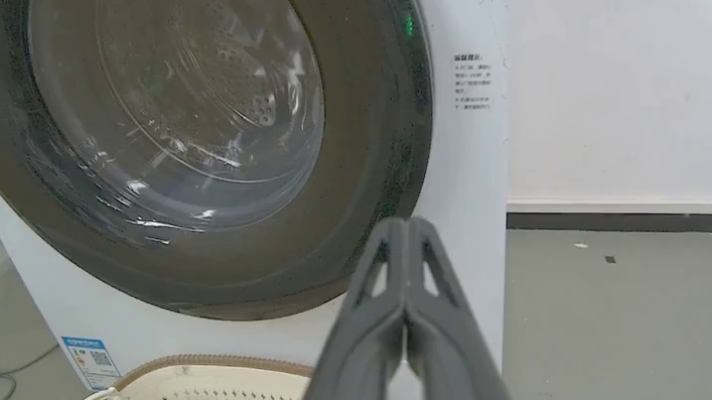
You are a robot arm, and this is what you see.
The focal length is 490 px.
Q1. What distance separates the spot at x=296, y=125 from the camera (millimetres)?
A1. 506 mm.

Q2. Depth reading at the spot at x=235, y=259 (millimetres)?
A2. 525 mm.

Q3. Give the depth of the spot at x=696, y=380 relative to the camera. (in millimetres)
A3. 644 mm.

Q4. What's the camera depth reading for the spot at x=112, y=215 (millimetres)?
A4. 550 mm.

Q5. If I'm looking through this camera, how far away is the spot at x=169, y=154 (millimetres)?
A5. 573 mm.

Q6. the depth at the spot at x=137, y=43 (millimetres)?
A6. 513 mm.

Q7. Report the depth value at the spot at x=494, y=290. (in millimetres)
A7. 492 mm.

